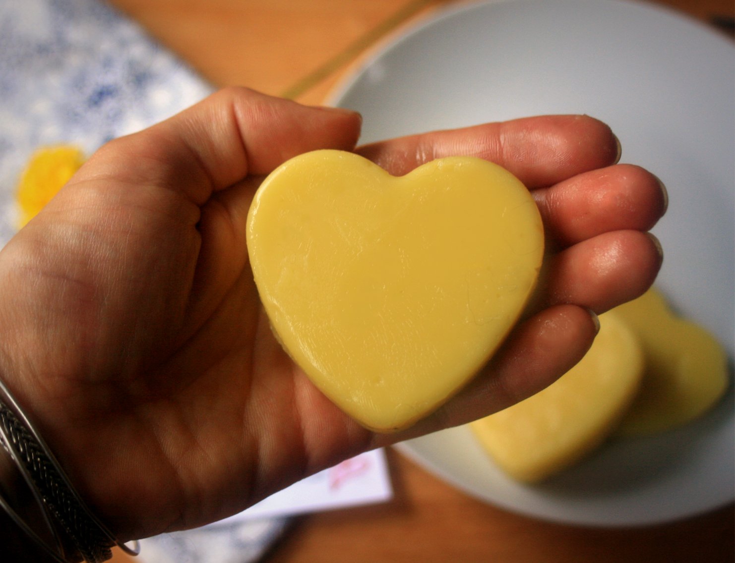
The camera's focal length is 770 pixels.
the white paper card at (x=329, y=489) depth from viewpoint: 225 millimeters
